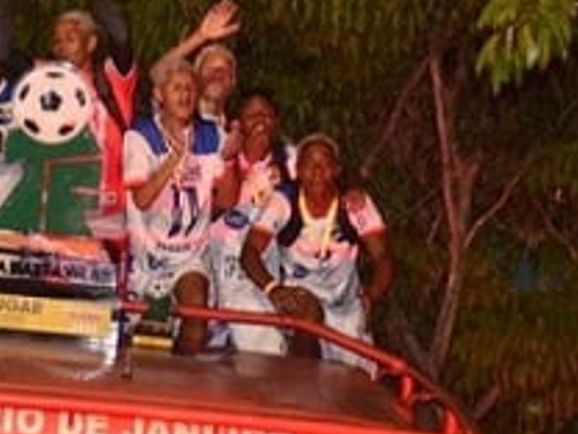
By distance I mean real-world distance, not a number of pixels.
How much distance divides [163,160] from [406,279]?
5217 mm

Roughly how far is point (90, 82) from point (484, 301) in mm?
5353

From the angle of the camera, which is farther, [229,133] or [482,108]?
[482,108]

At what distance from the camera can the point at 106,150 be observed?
10009 millimetres

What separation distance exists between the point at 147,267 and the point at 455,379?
5169 mm

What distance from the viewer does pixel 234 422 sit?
640cm

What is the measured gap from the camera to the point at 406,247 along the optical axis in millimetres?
14875

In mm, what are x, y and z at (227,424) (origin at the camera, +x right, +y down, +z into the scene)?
(-149, 504, 6397)

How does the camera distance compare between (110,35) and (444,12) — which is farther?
(444,12)

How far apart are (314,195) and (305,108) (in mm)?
4370

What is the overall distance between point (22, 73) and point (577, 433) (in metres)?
13.5

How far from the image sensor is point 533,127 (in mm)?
15069

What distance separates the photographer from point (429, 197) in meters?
15.5

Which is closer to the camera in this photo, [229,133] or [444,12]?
[229,133]

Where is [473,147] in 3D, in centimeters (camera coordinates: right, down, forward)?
(106, -40, 1513)

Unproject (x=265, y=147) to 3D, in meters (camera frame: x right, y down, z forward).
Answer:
(-0.10, -0.29, 10.94)

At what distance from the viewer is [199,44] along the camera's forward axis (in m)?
11.2

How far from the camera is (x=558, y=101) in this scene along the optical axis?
14933mm

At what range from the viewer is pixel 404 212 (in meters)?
15.4

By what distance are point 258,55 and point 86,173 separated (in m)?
5.69

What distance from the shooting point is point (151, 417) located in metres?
6.38
